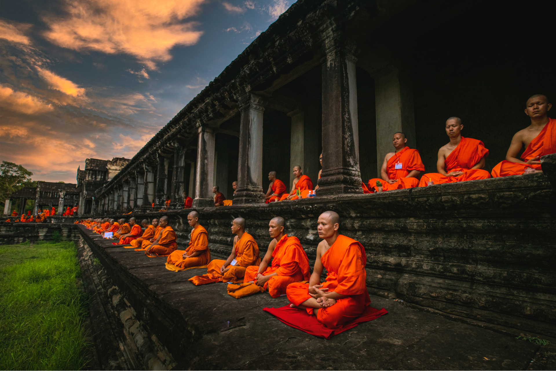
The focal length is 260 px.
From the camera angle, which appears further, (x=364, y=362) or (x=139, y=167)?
(x=139, y=167)

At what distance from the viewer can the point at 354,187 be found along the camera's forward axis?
3.84 metres

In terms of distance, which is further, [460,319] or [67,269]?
[67,269]

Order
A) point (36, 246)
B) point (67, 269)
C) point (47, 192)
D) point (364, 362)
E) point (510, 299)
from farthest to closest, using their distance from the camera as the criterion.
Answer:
point (47, 192) > point (36, 246) > point (67, 269) > point (510, 299) > point (364, 362)

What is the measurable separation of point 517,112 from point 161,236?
8016 mm

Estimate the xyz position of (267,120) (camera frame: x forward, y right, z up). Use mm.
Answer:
(11133, -465, 2783)

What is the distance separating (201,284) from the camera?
11.1 feet

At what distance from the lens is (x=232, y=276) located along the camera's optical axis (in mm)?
3590

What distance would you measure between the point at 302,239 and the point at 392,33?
4.73 meters

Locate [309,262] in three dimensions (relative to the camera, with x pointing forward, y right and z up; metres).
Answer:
(3.59, 0.43, -1.07)

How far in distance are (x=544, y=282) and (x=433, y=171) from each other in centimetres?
484

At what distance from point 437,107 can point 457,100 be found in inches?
16.1

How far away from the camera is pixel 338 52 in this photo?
4184 mm

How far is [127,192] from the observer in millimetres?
18875

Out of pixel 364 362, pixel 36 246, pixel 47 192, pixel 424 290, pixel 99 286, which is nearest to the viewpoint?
pixel 364 362

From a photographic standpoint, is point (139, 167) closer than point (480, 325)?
No

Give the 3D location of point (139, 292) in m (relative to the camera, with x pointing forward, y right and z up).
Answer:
(3.16, -1.69, -1.30)

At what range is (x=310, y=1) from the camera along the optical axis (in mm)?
4449

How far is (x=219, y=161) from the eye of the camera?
12578mm

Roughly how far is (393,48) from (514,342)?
5.75m

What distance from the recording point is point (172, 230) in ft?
20.6

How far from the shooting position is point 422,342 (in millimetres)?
1678

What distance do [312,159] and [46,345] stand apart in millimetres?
6702
